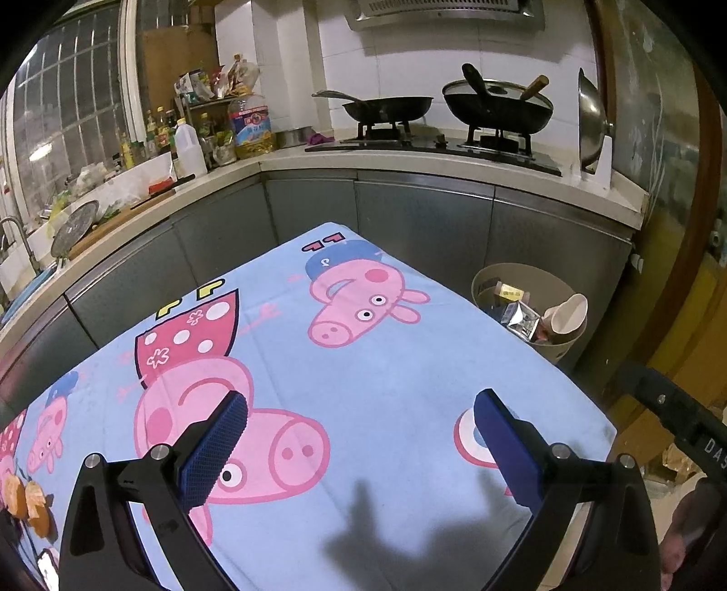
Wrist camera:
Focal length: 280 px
Which of the spot at pixel x=540, y=143 and the spot at pixel x=131, y=338 is the camera farther from?
(1) the spot at pixel x=540, y=143
(2) the spot at pixel x=131, y=338
1
Next: the spot at pixel x=226, y=238 or the spot at pixel x=480, y=321, which is closer to the camera?
(1) the spot at pixel x=480, y=321
(2) the spot at pixel x=226, y=238
1
Is the spot at pixel x=486, y=359 or is the spot at pixel x=254, y=275 the farther one from the camera?
(1) the spot at pixel x=254, y=275
(2) the spot at pixel x=486, y=359
1
Distance of the spot at pixel x=472, y=413 from camera < 50 cm?
(1) Yes
(2) No
1
